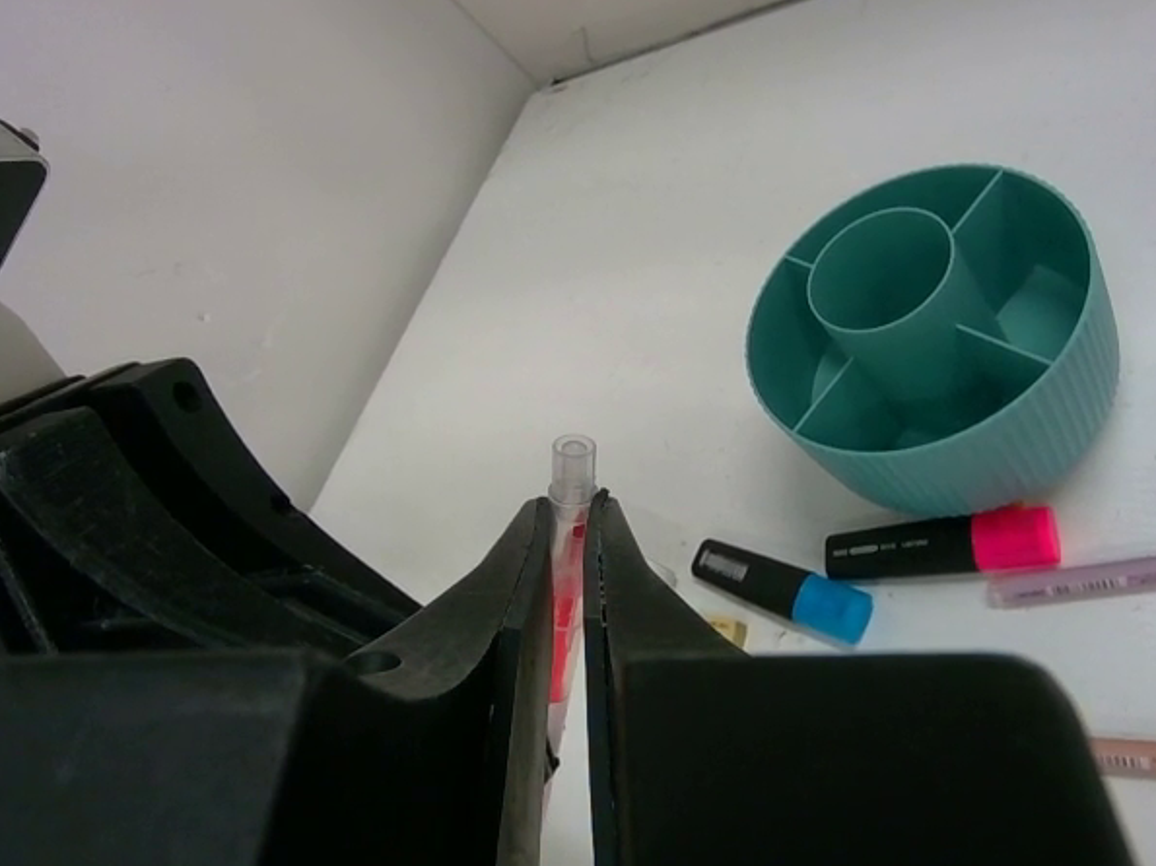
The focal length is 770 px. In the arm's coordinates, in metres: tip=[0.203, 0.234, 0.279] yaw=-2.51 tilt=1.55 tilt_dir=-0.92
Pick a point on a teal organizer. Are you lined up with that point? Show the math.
Teal organizer: pixel (933, 350)
Going straight down, the gripper lands at: (983, 776)
Error right in the image ≈ 0.050 m (measured in the arm's xy plane; from this camera angle, the point appears left of the landing spot)
Error up in the image ≈ 0.136 m
Image right, in the arm's axes = (cos(yaw), sin(yaw)) = (cos(-2.51), sin(-2.51)) = (-0.807, -0.590)
Image up, in the arm's axes = (-sin(yaw), cos(yaw)) = (0.590, -0.807)
Move = error right × image right + error up × image up = 0.050 × (-0.807, -0.590) + 0.136 × (0.590, -0.807) = (0.040, -0.139) m
New position = tip + move = (0.203, 0.234) + (0.040, -0.139) = (0.243, 0.095) m
Length of the move = √(0.040² + (-0.139)²) = 0.145 m
Lined up (within 0.02 m)? 0.145 ≥ 0.02, so no
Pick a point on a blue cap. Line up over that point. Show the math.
Blue cap: pixel (834, 608)
Going straight down, the gripper lands at: (983, 776)
Error right in the image ≈ -0.041 m
Error up in the image ≈ 0.078 m
Image right, in the arm's axes = (cos(yaw), sin(yaw)) = (cos(-2.51), sin(-2.51)) = (-0.807, -0.590)
Image up, in the arm's axes = (-sin(yaw), cos(yaw)) = (0.590, -0.807)
Move = error right × image right + error up × image up = -0.041 × (-0.807, -0.590) + 0.078 × (0.590, -0.807) = (0.079, -0.039) m
New position = tip + move = (0.203, 0.234) + (0.079, -0.039) = (0.282, 0.195) m
Length of the move = √(0.079² + (-0.039)²) = 0.088 m
Lined up already (within 0.02 m)? 0.088 ≥ 0.02, so no
